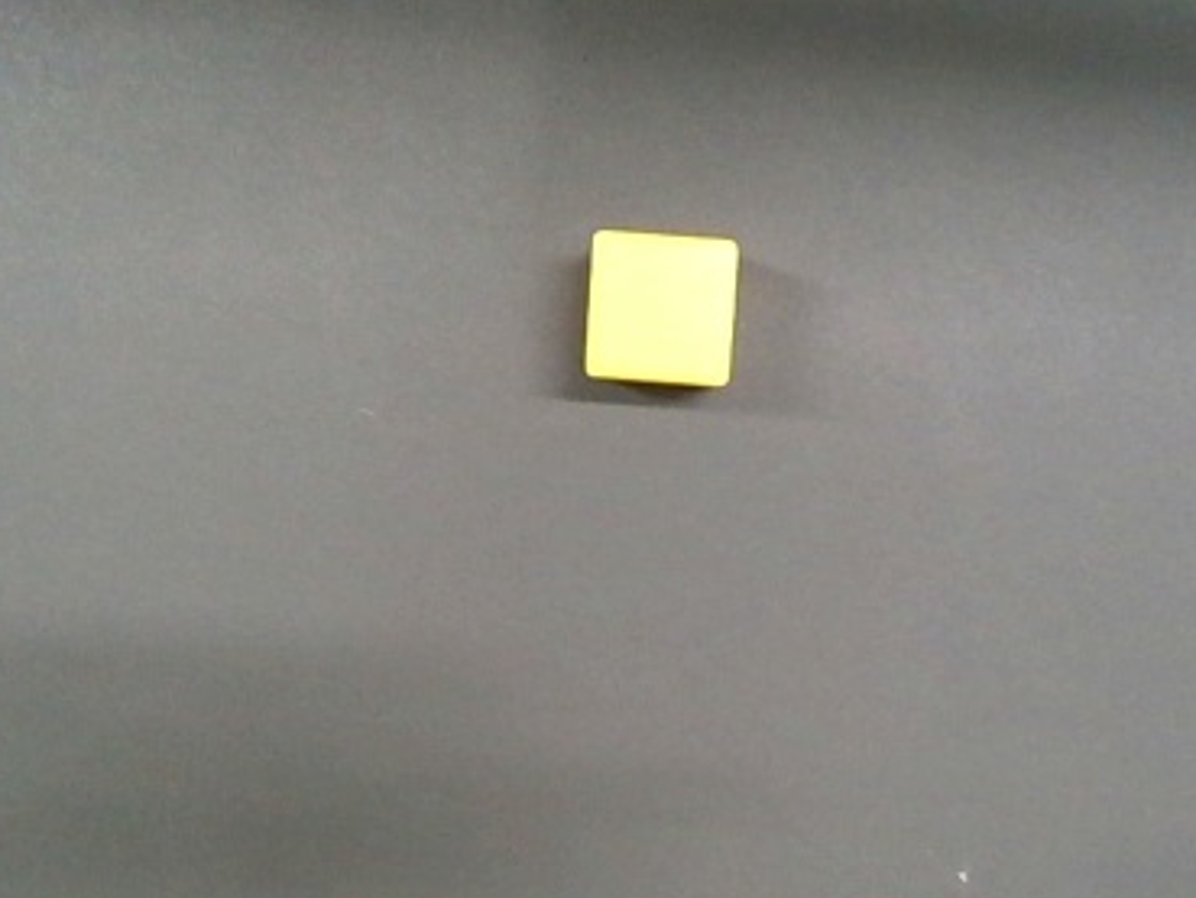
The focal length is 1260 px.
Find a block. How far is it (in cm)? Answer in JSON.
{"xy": [666, 293], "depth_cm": 43.0}
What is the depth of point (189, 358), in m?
0.484
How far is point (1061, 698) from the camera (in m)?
0.497
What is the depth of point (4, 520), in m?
0.494
